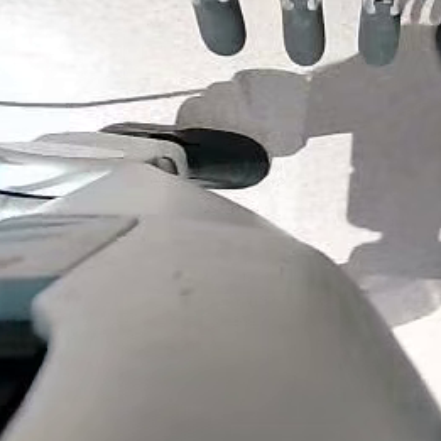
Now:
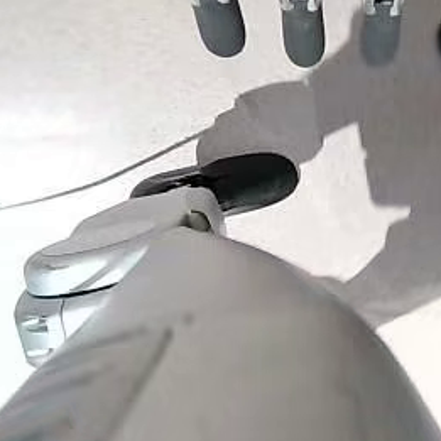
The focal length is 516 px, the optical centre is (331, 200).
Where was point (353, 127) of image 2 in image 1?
[339, 137]
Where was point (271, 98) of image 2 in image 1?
[265, 83]
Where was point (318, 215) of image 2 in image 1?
[279, 213]
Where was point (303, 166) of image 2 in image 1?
[276, 160]
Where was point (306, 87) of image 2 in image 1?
[303, 81]
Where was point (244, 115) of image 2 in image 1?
[234, 92]
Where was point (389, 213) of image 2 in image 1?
[358, 233]
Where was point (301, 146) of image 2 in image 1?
[281, 139]
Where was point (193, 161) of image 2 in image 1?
[171, 121]
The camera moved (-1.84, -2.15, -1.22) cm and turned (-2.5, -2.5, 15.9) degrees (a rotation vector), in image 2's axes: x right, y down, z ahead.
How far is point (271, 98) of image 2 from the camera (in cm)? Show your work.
In image 1: (265, 83)
Lens distortion: small
Without the rotation = (265, 83) rotated by (2.5, 2.5, -15.9) degrees = (254, 80)
Disparity in y = 80 − 98 = -18 px
Pixels from centre = 80 − 200 = -120 px
Depth = (focal length × move down − pixels from centre × move ahead) ÷ disparity = (516 × (-2.15) − (-120) × (-1.22)) ÷ (-18) = (-1109.4 − 146.4) ÷ (-18) = -1255.8 ÷ (-18) = 69.8 cm
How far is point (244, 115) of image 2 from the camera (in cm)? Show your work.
In image 1: (234, 92)
Lens distortion: small
Without the rotation = (234, 92) rotated by (2.5, 2.5, -15.9) degrees = (227, 97)
Disparity in y = 97 − 115 = -18 px
Pixels from centre = 97 − 200 = -103 px
Depth = (focal length × move down − pixels from centre × move ahead) ÷ disparity = (516 × (-2.15) − (-103) × (-1.22)) ÷ (-18) = (-1109.4 − 125.66) ÷ (-18) = -1235.06 ÷ (-18) = 68.6 cm
